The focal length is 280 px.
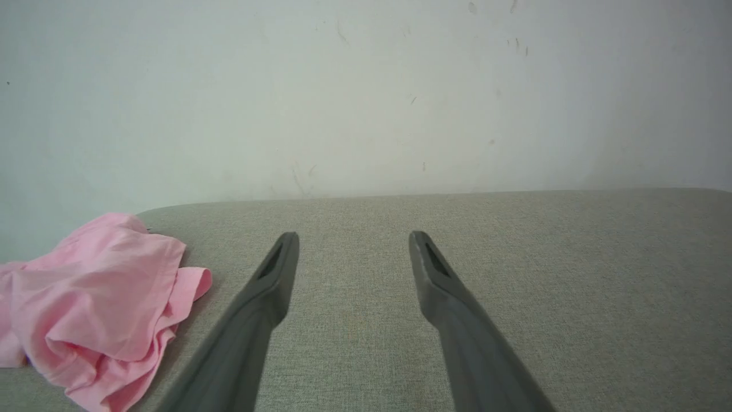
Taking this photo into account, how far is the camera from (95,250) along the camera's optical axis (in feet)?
0.890

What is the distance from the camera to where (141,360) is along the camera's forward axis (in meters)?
0.216

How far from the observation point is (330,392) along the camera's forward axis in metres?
0.200

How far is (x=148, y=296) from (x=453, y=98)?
1.657 ft

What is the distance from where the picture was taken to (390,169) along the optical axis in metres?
0.573

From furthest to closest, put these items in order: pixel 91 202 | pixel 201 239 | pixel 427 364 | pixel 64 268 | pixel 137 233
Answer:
pixel 91 202
pixel 201 239
pixel 137 233
pixel 64 268
pixel 427 364

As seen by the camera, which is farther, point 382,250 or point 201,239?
point 201,239

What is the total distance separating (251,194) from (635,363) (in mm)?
624

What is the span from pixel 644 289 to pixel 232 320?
0.352 meters

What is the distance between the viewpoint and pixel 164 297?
0.852ft

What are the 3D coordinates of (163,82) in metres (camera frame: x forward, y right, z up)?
(0.477, -0.347, 0.202)

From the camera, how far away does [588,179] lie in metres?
0.581

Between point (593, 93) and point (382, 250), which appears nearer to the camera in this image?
point (382, 250)

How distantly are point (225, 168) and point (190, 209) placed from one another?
0.141 metres

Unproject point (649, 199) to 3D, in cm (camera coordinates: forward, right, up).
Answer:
(38.4, 41.0, -0.1)

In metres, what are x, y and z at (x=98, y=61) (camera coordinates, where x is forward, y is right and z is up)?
(0.453, -0.451, 0.234)

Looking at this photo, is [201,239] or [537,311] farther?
[201,239]

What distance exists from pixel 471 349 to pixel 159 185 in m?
0.710

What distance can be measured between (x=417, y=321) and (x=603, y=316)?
159mm

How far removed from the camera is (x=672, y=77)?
465 mm

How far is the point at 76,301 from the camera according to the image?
7.78 inches

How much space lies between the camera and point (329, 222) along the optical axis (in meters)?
0.377

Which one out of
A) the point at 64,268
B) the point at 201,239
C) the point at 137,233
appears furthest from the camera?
the point at 201,239
